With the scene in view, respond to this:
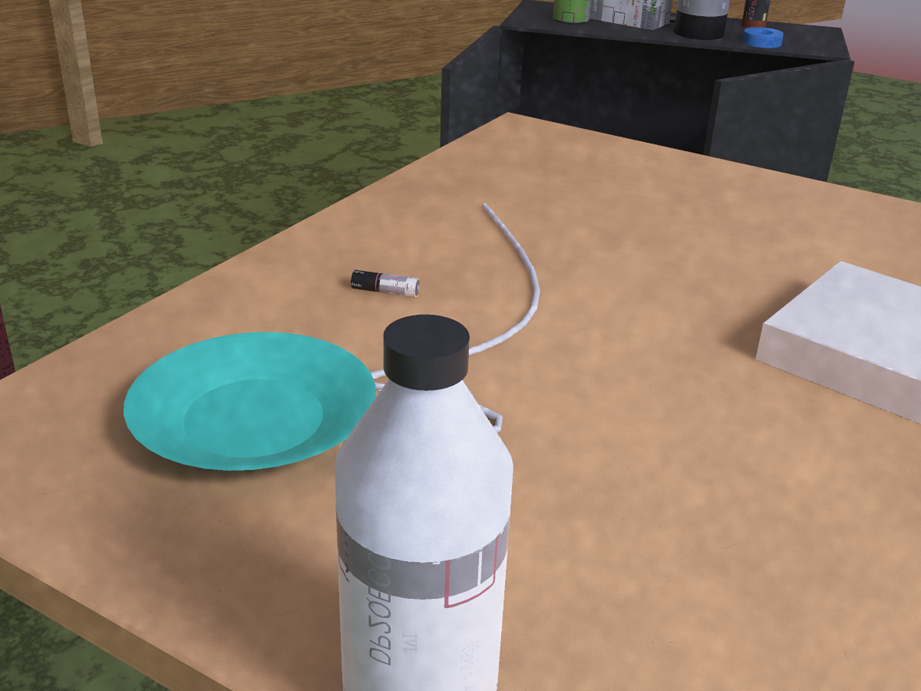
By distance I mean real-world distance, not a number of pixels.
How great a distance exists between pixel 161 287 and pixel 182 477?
7.521 feet

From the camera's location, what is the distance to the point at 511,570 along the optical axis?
517 mm

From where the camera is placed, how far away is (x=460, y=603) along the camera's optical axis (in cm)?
37.8

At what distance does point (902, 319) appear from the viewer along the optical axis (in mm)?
695

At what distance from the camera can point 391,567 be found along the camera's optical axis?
0.37 meters

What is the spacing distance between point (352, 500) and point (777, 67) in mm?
1808

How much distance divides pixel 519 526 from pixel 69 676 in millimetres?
1335

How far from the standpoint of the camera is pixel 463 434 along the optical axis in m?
0.36

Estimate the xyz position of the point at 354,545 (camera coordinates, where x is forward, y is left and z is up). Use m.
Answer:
(0.373, 0.039, -0.073)

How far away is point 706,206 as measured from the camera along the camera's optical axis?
931mm

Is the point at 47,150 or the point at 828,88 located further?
the point at 47,150

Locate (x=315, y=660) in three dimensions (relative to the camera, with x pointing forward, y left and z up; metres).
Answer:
(0.463, 0.066, -0.143)

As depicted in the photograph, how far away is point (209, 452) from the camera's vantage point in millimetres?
584

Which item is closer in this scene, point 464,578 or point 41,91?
point 464,578

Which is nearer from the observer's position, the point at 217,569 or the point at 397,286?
the point at 217,569

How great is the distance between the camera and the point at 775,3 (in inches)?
214.46

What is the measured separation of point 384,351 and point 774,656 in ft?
0.84
